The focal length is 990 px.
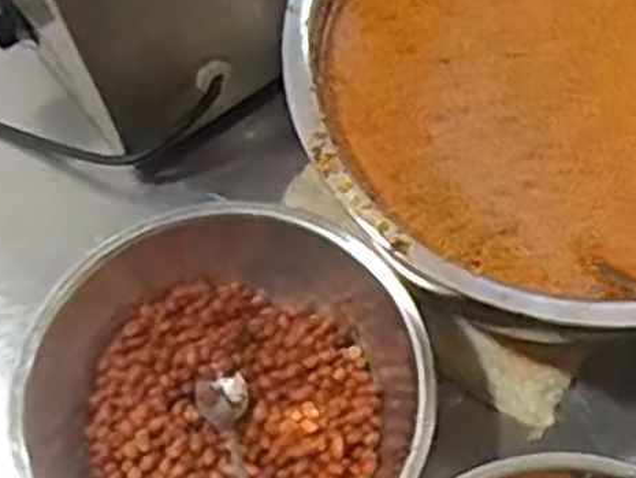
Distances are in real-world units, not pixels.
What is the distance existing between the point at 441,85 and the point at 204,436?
0.768ft

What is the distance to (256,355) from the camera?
0.587 m

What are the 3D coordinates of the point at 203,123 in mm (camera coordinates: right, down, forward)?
(-74, -74, 649)

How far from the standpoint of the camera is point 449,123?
1.684ft

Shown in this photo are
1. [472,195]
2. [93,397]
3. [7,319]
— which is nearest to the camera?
[472,195]

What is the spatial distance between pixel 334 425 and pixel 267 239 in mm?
141

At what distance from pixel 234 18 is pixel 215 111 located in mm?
68

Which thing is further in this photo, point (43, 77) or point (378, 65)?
point (43, 77)

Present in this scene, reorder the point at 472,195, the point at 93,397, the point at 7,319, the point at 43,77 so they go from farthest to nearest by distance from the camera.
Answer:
the point at 43,77
the point at 7,319
the point at 93,397
the point at 472,195

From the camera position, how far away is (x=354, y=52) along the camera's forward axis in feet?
1.755

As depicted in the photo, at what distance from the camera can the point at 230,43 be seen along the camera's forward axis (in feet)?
2.010

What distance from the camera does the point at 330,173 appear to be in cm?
47.6

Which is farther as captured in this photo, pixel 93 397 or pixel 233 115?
pixel 233 115

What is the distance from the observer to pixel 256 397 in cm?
57.0

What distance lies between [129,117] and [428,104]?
0.194 metres

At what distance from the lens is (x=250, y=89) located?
653mm

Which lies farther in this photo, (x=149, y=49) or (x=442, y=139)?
(x=149, y=49)

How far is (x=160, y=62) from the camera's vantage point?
1.950ft

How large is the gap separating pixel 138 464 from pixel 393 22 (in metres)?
0.281

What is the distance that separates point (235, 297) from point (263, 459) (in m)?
0.098

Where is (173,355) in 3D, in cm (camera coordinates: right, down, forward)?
(-8.3, 6.7, 57.8)

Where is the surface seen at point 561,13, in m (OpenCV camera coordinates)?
(0.132, -0.122, 0.531)

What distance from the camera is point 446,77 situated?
524 mm
